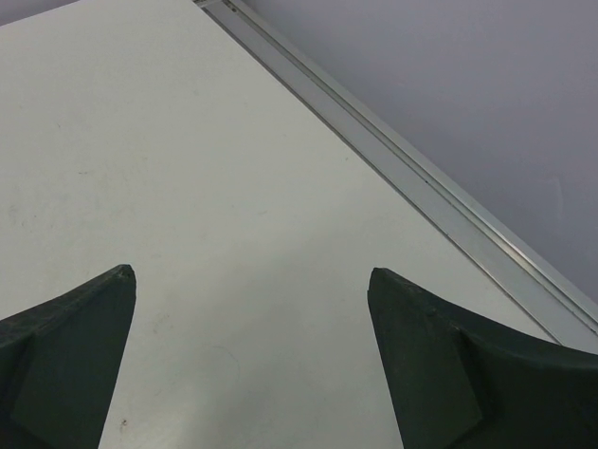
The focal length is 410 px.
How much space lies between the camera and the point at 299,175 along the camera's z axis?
30.6 cm

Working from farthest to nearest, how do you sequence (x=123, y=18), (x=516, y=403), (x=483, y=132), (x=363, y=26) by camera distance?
(x=123, y=18), (x=363, y=26), (x=483, y=132), (x=516, y=403)

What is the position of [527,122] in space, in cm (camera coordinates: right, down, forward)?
(15.1, -6.8, 28.7)

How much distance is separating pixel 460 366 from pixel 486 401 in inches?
0.40

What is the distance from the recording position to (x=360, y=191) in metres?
0.30

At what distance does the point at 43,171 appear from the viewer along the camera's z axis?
0.30m

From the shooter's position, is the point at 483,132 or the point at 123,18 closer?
the point at 483,132

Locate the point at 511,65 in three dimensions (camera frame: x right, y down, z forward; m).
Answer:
(0.136, -0.102, 0.277)

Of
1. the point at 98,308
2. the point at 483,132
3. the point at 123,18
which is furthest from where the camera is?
the point at 123,18

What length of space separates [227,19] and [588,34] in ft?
1.14

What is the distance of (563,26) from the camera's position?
0.24 m

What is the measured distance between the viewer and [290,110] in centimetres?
34.6

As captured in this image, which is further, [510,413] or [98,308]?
[98,308]

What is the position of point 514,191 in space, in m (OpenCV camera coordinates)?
(0.158, -0.025, 0.318)

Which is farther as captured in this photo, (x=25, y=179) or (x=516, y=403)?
(x=25, y=179)

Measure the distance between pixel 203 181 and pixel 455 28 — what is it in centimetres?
20.9

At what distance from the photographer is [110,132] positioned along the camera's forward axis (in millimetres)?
322

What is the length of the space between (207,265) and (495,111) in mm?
227

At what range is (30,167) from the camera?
297 mm

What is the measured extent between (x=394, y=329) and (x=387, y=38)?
0.30m

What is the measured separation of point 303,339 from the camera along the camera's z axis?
23.7 centimetres

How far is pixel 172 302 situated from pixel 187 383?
49 mm

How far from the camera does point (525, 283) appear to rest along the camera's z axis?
27.7 centimetres
